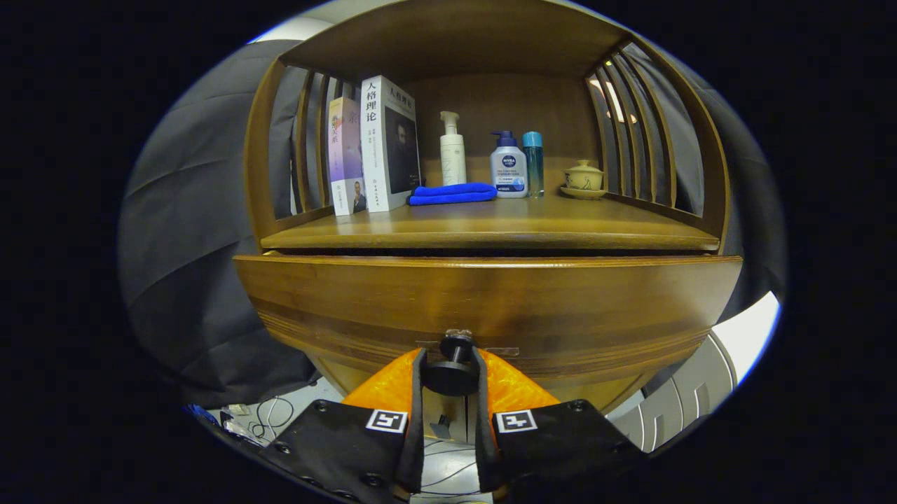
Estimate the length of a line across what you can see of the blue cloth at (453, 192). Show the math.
Actual size ≈ 13.3 cm
Endpoints: (409, 196), (496, 190)
Apparent size = √((496 − 409)² + (196 − 190)²) = 87 px
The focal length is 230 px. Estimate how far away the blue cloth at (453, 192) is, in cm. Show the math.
Distance from the camera = focal length × actual size / apparent size = 230 × 13.3 / 87 = 35.2 cm
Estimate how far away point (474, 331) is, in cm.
15.1
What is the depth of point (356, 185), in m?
0.331
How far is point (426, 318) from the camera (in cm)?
15.4
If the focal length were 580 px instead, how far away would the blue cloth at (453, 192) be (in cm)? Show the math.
Distance from the camera = focal length × actual size / apparent size = 580 × 13.3 / 87 = 88.7 cm
